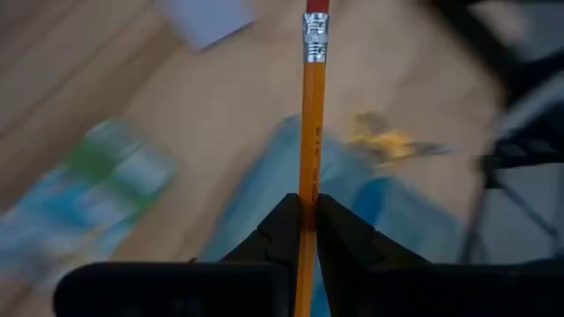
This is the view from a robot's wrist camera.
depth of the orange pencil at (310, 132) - 89 millimeters
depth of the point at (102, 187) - 216 millimeters
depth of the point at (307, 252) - 98 millimeters
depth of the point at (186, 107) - 280 millimeters
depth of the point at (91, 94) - 249 millimeters
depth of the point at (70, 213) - 205 millimeters
